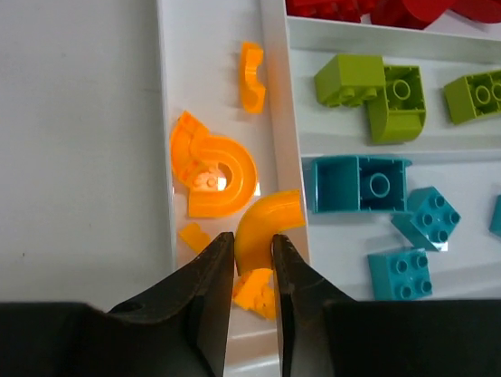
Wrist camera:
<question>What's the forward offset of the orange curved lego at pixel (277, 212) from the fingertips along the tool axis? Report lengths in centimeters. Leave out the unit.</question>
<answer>0.6</answer>
